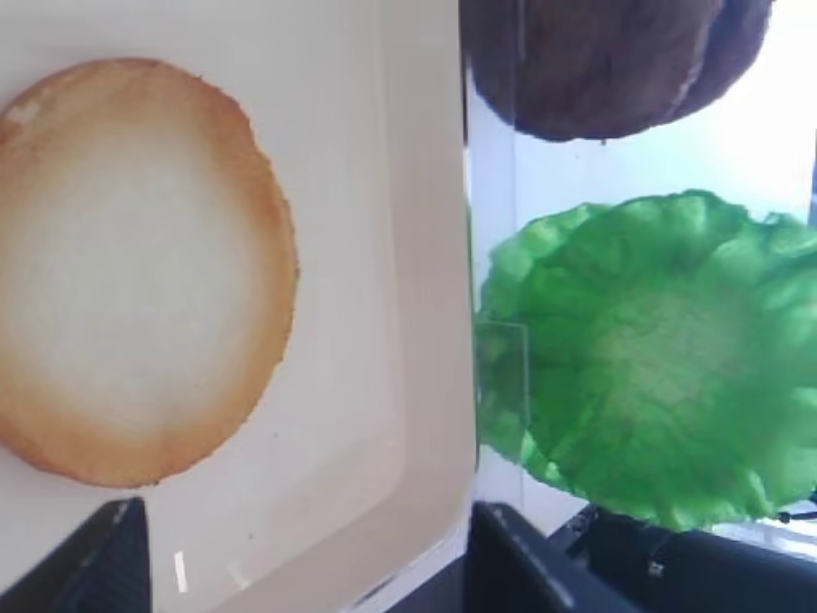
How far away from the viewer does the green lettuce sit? about 0.276 m
